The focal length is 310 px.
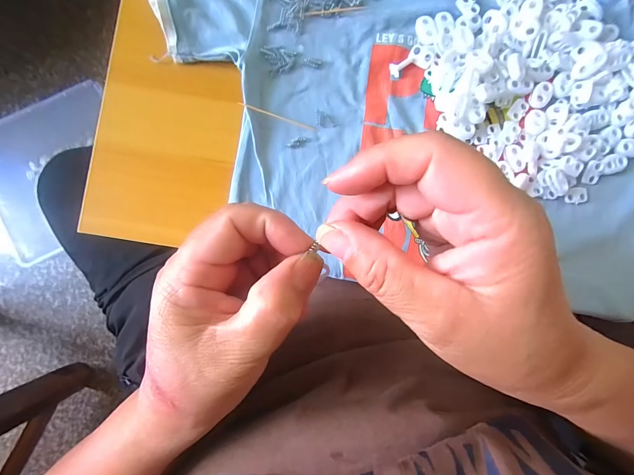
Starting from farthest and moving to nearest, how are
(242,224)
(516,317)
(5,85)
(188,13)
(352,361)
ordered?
(5,85) → (188,13) → (352,361) → (242,224) → (516,317)

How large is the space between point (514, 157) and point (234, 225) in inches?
8.98

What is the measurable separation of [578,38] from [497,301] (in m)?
0.264

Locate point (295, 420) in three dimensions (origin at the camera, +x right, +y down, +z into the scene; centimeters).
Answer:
(-1.2, 10.1, 16.5)

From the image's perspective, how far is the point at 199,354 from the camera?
127 mm

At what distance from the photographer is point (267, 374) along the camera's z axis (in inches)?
7.34

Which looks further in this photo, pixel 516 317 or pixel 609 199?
pixel 609 199

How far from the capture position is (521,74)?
0.244 meters

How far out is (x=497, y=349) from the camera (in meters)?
0.109

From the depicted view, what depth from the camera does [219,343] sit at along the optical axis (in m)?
0.127

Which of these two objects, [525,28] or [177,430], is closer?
[177,430]

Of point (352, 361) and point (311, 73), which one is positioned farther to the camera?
point (311, 73)

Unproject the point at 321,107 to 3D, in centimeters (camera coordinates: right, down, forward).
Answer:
(0.3, -10.2, 24.4)

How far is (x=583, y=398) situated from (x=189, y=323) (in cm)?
16.8

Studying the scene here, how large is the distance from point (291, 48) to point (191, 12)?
0.260ft

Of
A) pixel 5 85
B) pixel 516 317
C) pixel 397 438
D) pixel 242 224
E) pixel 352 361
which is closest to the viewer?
pixel 516 317

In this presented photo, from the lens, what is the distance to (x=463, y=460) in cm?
13.6

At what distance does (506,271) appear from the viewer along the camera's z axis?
0.331ft

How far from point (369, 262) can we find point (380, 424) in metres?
0.098

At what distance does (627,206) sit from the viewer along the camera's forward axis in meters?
0.251

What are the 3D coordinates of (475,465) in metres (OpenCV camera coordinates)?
(0.073, 0.105, 0.137)

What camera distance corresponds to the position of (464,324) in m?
0.109

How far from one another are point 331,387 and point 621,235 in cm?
26.4
